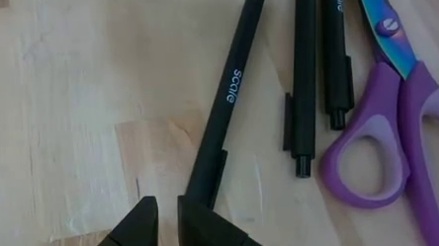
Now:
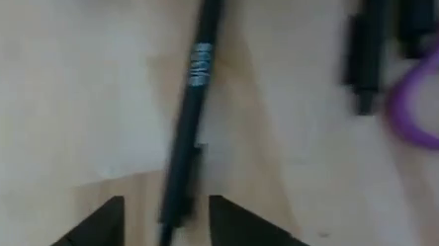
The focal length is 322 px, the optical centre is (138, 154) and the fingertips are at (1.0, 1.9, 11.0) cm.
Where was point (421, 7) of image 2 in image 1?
[342, 90]
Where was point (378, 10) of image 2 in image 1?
[307, 90]
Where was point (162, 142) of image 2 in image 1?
[128, 201]
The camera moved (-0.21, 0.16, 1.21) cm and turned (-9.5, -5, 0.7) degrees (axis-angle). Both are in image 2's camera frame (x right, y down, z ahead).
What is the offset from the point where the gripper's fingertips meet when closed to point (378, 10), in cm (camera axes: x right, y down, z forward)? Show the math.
Same point in image 1: (307, 90)
Lens distortion: small
Corrected for the turn = (307, 90) rotated by (9.5, 5, -0.7) degrees = (353, 24)
Disparity in x = 353 − 378 = -25 px
Pixels from centre = 353 − 138 = 215 px
Depth = (focal length × move right − pixels from centre × move ahead) / disparity = (322 × (-0.21) − 215 × 1.21) / (-25) = (-67.62 − 260.15) / (-25) = -327.77 / (-25) = 13.1 cm
Right of the camera ≈ 9.9 cm
Down from the camera ≈ -6.0 cm
From the fingertips = (right, down, depth) − fingertips = (9.9, -6.0, 13.1) − (1.0, 1.9, 11.0) = (8.9, -7.9, 2.1) cm
Between the fingers? no
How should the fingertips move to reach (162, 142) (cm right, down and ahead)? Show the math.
Same point in image 1: (128, 201)
Lens distortion: small
Corrected for the turn = (128, 201) rotated by (9.5, 5, -0.7) degrees = (156, 147)
Disparity in x = 156 − 162 = -6 px, too small to triangulate
Estimated depth ≈ 13.4 cm
Right of the camera = (x − centre x) × depth / focal length = (162 − 138) × 13.4 / 322 = 1.0 cm
Down from the camera = (y − centre y) × depth / focal length = (142 − 154) × 13.4 / 322 = -0.5 cm
From the fingertips = (right, down, depth) − fingertips = (1.0, -0.5, 13.4) − (1.0, 1.9, 11.0) = (0.0, -2.4, 2.4) cm
Between the fingers? no
